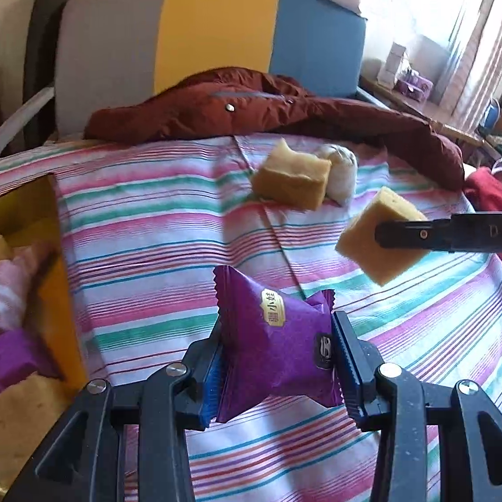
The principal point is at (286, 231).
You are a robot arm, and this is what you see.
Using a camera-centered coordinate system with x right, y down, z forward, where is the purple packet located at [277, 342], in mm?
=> [-2, 34, 91]
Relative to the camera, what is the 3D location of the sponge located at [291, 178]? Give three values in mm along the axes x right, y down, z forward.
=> [10, -68, 276]
